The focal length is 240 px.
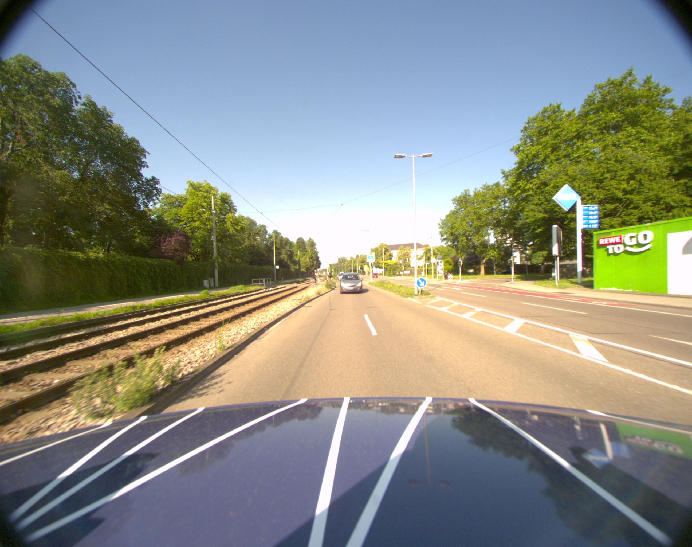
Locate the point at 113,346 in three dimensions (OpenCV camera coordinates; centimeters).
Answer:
(-555, 166, 578)

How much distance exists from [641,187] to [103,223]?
4489cm

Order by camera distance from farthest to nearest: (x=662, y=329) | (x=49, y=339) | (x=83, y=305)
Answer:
(x=83, y=305)
(x=49, y=339)
(x=662, y=329)

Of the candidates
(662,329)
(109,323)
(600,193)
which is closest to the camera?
(662,329)

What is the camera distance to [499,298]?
13936mm

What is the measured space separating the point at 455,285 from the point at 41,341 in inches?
1117

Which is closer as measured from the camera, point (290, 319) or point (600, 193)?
point (290, 319)

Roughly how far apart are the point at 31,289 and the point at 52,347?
8.41 meters

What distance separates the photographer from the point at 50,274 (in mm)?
12007

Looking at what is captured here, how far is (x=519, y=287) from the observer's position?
2114 cm

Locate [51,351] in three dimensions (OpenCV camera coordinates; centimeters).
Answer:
(-707, 179, 581)

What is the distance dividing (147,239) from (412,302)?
24322mm

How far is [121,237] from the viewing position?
71.7ft

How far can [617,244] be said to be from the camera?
1455 cm

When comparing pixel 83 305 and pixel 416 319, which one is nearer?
pixel 416 319

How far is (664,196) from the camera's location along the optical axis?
19102 millimetres

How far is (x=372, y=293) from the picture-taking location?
60.6 feet

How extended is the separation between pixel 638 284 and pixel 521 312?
10.7 m

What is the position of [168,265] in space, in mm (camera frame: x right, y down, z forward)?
(-15007, -929, 20388)

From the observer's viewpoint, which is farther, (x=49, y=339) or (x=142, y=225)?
(x=142, y=225)

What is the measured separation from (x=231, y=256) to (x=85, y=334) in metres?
32.6

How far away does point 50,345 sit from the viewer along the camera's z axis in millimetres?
6621

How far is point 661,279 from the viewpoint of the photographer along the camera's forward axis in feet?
41.4
